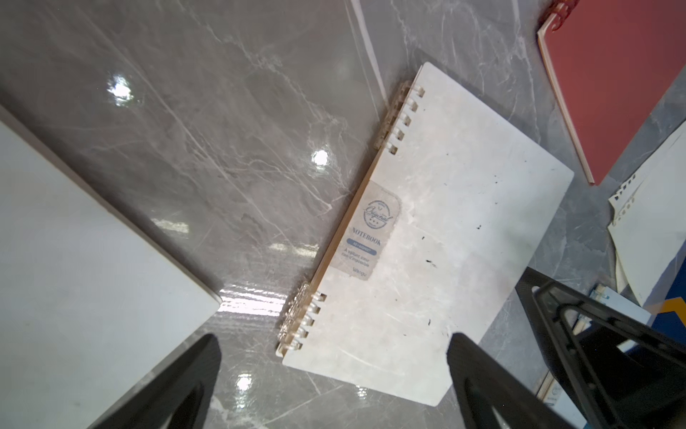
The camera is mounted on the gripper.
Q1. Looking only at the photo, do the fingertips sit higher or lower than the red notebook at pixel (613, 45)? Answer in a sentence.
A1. The fingertips are lower in the photo.

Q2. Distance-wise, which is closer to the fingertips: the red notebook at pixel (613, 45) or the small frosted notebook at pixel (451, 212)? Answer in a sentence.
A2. That would be the small frosted notebook.

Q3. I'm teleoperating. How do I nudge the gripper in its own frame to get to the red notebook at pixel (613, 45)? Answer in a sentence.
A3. The gripper should go 10.2 inches to the right, 4.6 inches up and 8.0 inches forward.

